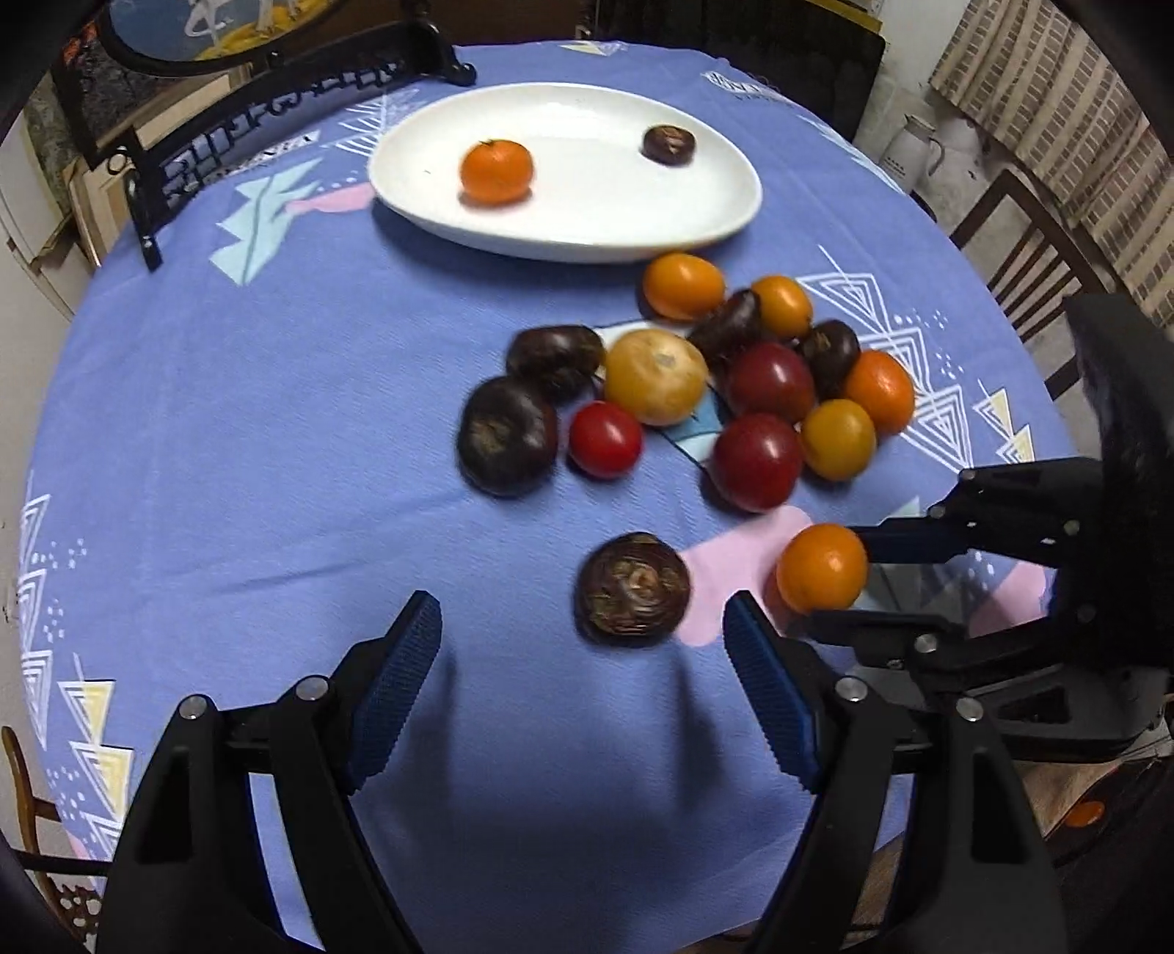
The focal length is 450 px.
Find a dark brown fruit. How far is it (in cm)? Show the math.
Position in the image: (507, 439)
Opposite edges: (496, 495), (521, 382)
Span in pixels = √((521 − 496)² + (495 − 382)²) = 116 px
True span ≈ 4.2 cm
Depth = focal length × true span ÷ span in pixels = 450 × 4.2 ÷ 116 = 16.3 cm
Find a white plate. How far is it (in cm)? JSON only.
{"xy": [601, 203], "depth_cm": 24.1}
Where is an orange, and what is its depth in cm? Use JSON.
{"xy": [821, 571], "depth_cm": 14.0}
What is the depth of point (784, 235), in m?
0.259
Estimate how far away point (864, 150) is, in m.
0.992
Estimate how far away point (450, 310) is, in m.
0.206
